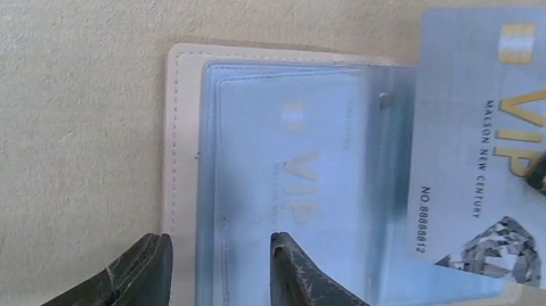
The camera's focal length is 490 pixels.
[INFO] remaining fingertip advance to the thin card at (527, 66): 30 mm.
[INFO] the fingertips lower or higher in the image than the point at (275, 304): Higher.
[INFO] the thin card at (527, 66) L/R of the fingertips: Right.
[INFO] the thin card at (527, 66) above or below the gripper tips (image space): Above.
